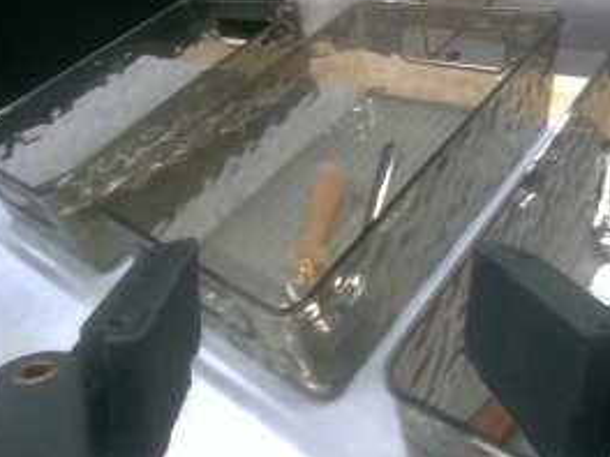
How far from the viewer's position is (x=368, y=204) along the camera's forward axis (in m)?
0.333

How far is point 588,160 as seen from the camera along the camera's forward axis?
11.68 inches

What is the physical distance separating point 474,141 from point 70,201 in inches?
9.41

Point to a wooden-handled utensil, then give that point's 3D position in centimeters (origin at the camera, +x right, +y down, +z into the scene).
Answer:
(322, 225), at (1.0, -0.2, 31.2)

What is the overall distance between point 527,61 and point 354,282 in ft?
0.557

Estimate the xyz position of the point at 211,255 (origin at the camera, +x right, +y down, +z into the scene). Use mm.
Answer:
(-62, 18, 332)

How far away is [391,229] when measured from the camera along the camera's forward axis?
0.224m

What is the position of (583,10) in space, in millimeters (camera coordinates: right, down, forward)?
(998, -783, 1843)

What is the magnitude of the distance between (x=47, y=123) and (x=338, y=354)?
34.2 cm

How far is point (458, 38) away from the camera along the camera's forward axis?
361 millimetres

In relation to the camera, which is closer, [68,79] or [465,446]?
[465,446]

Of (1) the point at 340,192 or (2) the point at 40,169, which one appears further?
(2) the point at 40,169

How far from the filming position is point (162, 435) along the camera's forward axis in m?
0.073

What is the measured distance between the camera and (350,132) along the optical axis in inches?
15.66

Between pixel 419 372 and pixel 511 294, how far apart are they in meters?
0.109

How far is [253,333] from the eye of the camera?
228 mm

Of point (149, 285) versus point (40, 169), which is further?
point (40, 169)

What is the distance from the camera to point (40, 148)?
426 millimetres
